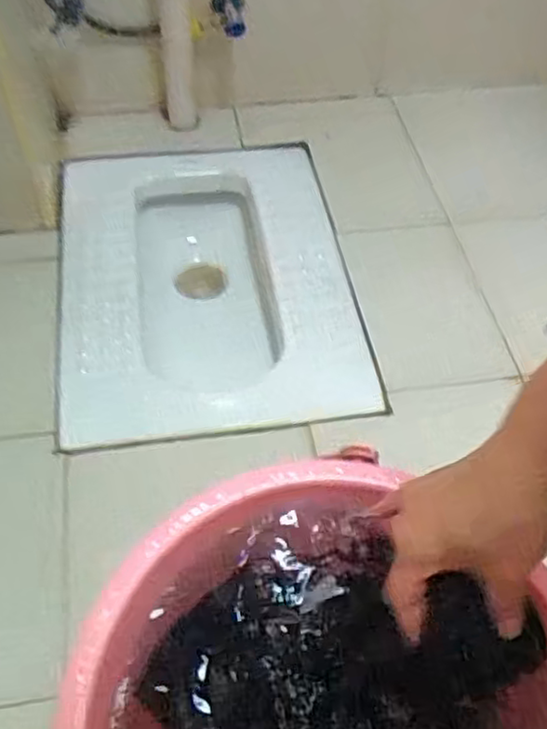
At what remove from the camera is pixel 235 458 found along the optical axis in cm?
84.2

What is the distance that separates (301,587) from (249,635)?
4.9cm

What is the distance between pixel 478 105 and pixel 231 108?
18.71 inches

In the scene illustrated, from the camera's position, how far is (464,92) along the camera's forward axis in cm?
126.8

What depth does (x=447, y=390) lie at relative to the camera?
886mm

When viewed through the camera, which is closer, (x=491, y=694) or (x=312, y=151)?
(x=491, y=694)

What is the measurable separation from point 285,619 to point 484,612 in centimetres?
15.1

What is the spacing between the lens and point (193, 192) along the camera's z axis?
3.841 ft

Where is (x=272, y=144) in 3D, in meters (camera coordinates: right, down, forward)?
(-0.003, -0.398, 1.202)

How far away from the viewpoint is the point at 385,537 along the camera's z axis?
0.483 metres

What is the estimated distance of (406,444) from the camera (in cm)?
84.8

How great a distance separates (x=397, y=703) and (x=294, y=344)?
1.905ft

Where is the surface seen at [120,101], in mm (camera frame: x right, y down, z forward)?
(-277, -475, 1196)

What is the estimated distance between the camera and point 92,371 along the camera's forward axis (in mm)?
911

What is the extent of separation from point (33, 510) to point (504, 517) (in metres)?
0.641

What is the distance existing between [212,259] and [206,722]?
2.963 ft

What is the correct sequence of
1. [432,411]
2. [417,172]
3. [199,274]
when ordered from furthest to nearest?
[417,172], [199,274], [432,411]

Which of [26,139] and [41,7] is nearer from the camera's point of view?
[41,7]

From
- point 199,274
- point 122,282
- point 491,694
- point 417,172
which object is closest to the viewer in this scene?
point 491,694

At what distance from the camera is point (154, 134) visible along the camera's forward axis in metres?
1.291

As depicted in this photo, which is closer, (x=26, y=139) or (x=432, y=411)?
(x=432, y=411)

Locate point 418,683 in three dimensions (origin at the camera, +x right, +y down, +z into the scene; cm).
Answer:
(9.1, 20.0, 42.4)

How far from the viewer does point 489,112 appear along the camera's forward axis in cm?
129.1
